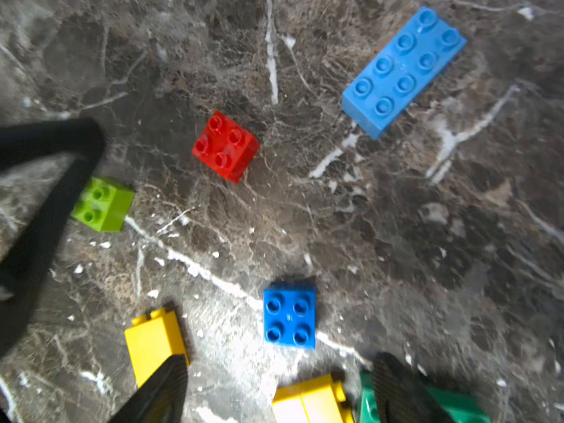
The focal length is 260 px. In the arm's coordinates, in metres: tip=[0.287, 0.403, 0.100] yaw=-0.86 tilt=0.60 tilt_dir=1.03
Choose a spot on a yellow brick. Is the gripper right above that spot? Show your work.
Yellow brick: at (310, 409)
Where the gripper would land: (298, 318)
Offset right in the image ≈ 0.006 m
Offset up in the image ≈ -0.051 m
Image right, in the arm's axes = (cos(yaw), sin(yaw)) = (cos(-0.86), sin(-0.86)) = (0.652, -0.758)
Image up, in the arm's axes = (-sin(yaw), cos(yaw)) = (0.758, 0.652)
Move = offset right * image right + offset up * image up = 0.006 * (0.652, -0.758) + (-0.051) * (0.758, 0.652) = (-0.035, -0.038) m
New position = tip + move = (0.287, 0.403) + (-0.035, -0.038) = (0.252, 0.365) m
Distance to move = sqrt((-0.035)^2 + (-0.038)^2) = 0.052 m
Lined up (within 0.02 m)? 0.052 >= 0.02, so no
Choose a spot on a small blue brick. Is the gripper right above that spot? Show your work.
Small blue brick: at (289, 314)
Where the gripper would land: (298, 318)
Offset right in the image ≈ -0.006 m
Offset up in the image ≈ 0.001 m
Image right, in the arm's axes = (cos(yaw), sin(yaw)) = (cos(-0.86), sin(-0.86)) = (0.652, -0.758)
Image up, in the arm's axes = (-sin(yaw), cos(yaw)) = (0.758, 0.652)
Move = offset right * image right + offset up * image up = -0.006 * (0.652, -0.758) + 0.001 * (0.758, 0.652) = (-0.003, 0.005) m
New position = tip + move = (0.287, 0.403) + (-0.003, 0.005) = (0.284, 0.408) m
Distance to move = sqrt((-0.003)^2 + 0.005^2) = 0.006 m
Lined up (within 0.02 m)? 0.006 < 0.02, so yes
